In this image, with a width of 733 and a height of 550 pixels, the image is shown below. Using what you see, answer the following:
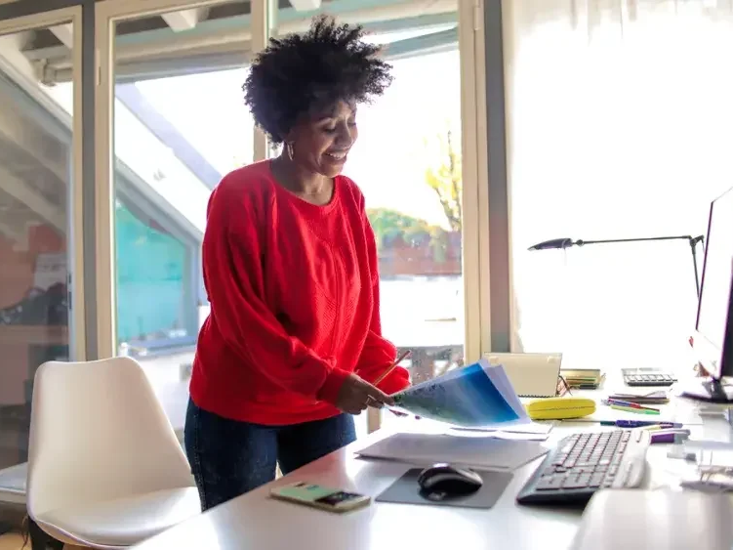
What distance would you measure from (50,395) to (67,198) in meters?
1.79

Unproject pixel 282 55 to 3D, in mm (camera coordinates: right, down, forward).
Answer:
(-187, -489, 1816)

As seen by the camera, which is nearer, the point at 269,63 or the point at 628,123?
the point at 269,63

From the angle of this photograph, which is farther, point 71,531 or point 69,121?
point 69,121

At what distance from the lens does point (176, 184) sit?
12.5 feet

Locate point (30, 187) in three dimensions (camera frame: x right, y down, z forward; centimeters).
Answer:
(-164, -43, 398)

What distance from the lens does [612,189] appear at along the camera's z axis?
265 cm

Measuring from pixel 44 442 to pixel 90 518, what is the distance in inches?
10.6

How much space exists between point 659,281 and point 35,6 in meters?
2.98

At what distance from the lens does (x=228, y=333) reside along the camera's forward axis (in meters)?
1.58

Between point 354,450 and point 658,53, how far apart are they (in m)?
1.77

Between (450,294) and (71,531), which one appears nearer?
(71,531)

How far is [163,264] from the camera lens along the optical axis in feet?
12.5

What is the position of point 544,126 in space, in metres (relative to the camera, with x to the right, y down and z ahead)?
(0.60, -0.50, 2.75)

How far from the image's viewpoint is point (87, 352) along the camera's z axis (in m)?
3.63

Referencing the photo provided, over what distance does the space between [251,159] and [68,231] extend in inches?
42.3

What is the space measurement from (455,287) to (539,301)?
0.36m

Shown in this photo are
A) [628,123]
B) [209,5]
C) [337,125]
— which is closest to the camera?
[337,125]

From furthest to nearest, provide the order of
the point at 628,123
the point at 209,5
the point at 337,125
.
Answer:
the point at 209,5, the point at 628,123, the point at 337,125

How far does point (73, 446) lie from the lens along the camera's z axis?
7.51ft

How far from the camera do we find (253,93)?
6.13 ft

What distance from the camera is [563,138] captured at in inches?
107

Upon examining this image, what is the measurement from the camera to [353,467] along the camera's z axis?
141 cm
